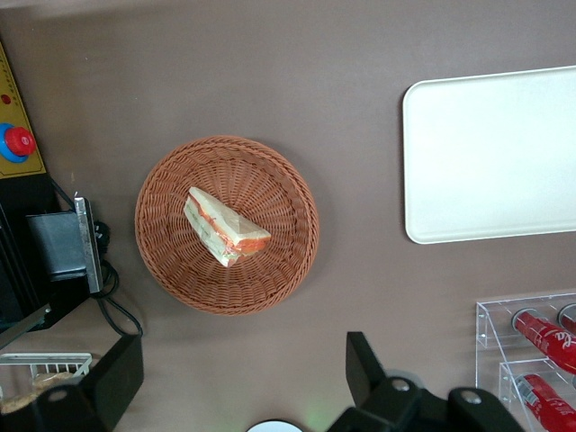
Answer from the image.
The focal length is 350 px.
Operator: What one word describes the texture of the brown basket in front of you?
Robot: Woven
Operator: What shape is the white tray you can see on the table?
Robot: Rectangular with rounded corners
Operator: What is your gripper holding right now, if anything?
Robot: Nothing
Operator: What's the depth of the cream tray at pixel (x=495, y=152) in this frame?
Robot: 568 mm
